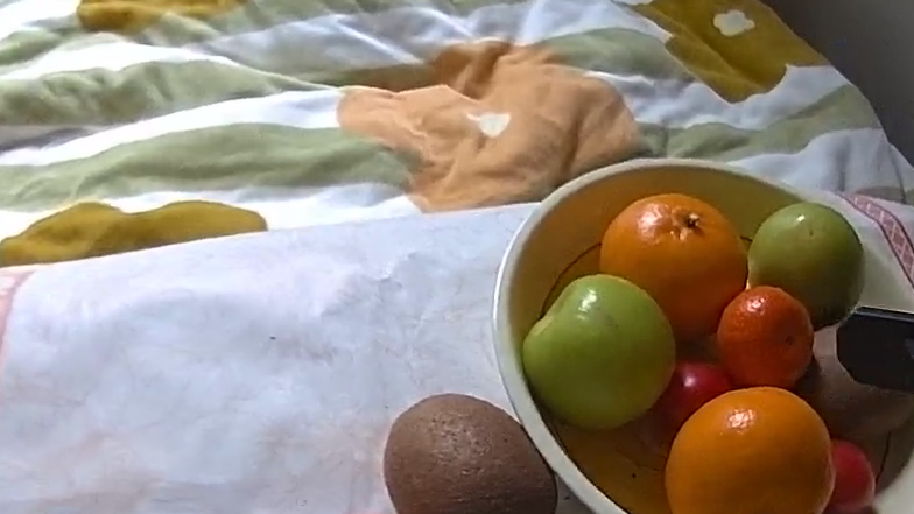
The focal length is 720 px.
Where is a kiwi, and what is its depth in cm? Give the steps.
Location: (470, 485)
Edges: (395, 505), (533, 444)
Size in the image = sqrt((533 - 395)**2 + (505 - 444)**2) = 151 px
True size ~ 4.7 cm
Distance = focal length * true size / size in the image = 720 * 4.7 / 151 = 22.4 cm
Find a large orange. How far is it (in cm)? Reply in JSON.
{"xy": [749, 458], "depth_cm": 19.9}
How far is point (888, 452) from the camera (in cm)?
24.5
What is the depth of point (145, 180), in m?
0.611
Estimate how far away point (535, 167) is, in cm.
61.8
